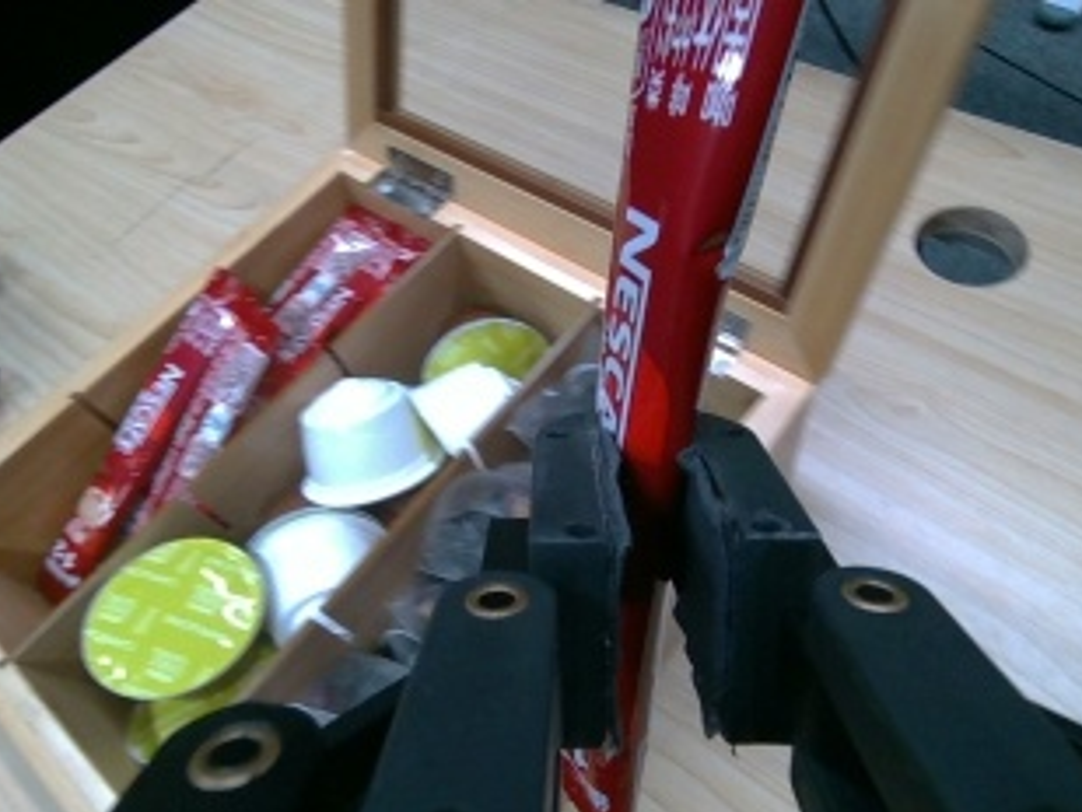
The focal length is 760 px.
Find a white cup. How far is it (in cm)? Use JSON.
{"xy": [369, 446], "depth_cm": 25.8}
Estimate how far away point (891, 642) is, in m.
0.06
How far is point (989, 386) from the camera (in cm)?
31.4
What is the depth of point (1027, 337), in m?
0.32
